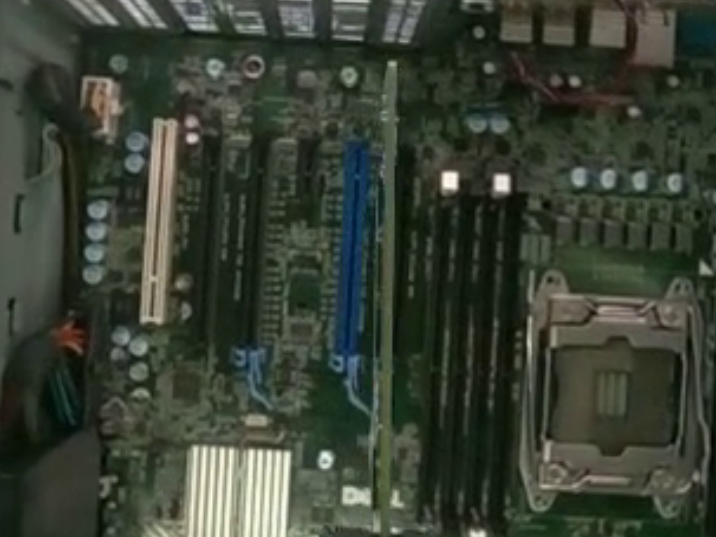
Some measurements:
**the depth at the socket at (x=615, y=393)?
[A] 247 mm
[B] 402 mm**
[B] 402 mm

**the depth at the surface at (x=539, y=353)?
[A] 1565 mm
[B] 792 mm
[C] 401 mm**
[C] 401 mm

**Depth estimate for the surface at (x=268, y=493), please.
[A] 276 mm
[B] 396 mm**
[B] 396 mm

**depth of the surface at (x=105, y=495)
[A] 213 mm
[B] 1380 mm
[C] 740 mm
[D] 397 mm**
[D] 397 mm

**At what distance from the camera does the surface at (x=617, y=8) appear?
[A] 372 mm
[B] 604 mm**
[A] 372 mm

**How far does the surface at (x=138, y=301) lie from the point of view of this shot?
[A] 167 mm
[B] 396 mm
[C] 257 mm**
[B] 396 mm

